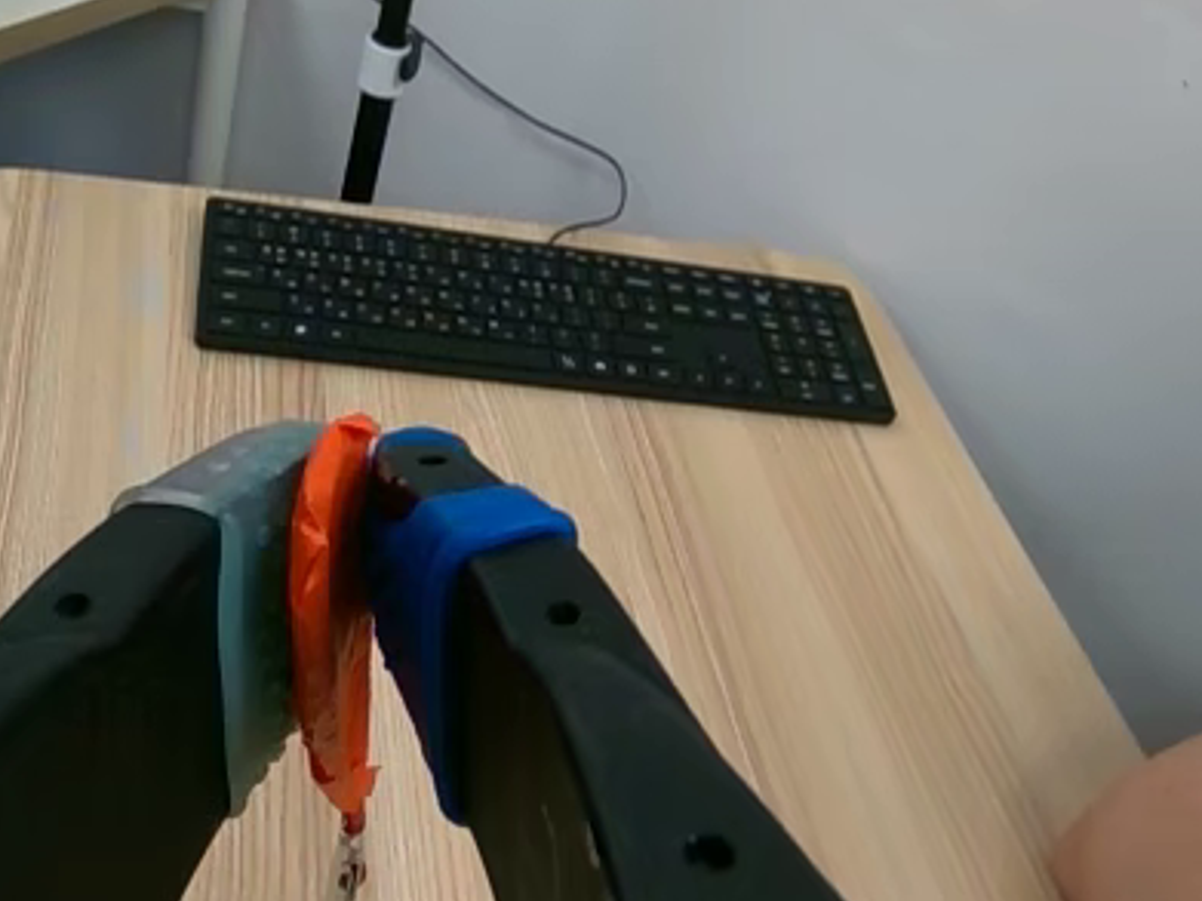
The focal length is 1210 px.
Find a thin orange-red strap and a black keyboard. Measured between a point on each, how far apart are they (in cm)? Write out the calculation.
Thin orange-red strap: pixel (333, 641), depth ≈ 11.8 cm
Black keyboard: pixel (545, 302), depth ≈ 70.4 cm
Difference across the image ≈ 11.7 cm
Depth difference = 70.4 − 11.8 = 58.6 cm
Distance = √(difference across the image² + depth difference²) = √(11.7² + 58.6²) = 59.8 cm
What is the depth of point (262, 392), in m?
0.617
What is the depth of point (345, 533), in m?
0.119
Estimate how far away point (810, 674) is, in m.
0.573
